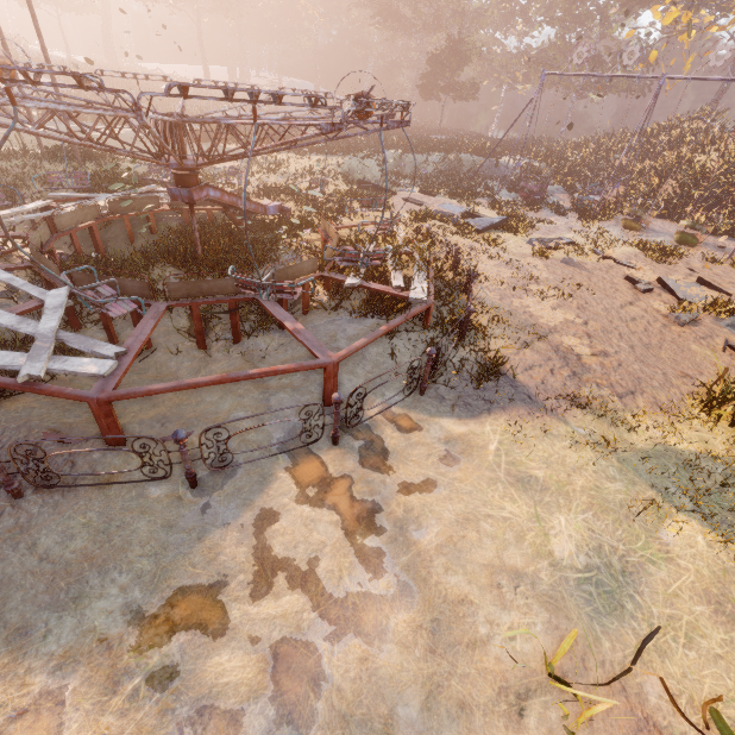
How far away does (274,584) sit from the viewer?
13.4 feet

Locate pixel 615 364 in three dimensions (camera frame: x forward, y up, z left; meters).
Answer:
(7.95, 0.06, -5.14)

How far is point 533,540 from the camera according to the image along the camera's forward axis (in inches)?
183

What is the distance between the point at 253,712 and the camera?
3.23 metres

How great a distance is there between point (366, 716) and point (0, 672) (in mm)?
3188

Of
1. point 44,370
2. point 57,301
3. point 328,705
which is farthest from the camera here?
point 57,301

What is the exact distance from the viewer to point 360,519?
4815 millimetres

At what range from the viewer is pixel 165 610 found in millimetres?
3785

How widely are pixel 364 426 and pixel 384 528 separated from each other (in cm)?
178

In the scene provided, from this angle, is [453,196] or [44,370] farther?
[453,196]

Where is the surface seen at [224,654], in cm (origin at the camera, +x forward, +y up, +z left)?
(354, -267, 134)

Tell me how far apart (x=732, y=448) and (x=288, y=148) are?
9.85m

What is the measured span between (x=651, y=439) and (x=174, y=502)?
7.26 m

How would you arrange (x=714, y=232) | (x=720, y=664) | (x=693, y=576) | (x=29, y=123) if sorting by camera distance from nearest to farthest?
(x=720, y=664) → (x=693, y=576) → (x=29, y=123) → (x=714, y=232)

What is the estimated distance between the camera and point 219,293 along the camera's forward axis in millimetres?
7264

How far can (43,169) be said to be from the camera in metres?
14.9

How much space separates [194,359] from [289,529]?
4.60 metres

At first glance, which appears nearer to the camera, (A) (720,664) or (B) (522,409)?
(A) (720,664)

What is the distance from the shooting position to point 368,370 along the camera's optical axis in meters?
7.31

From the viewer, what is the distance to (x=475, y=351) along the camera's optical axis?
7822 mm

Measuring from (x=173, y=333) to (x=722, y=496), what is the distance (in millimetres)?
10119

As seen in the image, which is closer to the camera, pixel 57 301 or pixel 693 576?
pixel 693 576

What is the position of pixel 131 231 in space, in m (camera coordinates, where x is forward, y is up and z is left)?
(11.31, 4.08, 7.07)
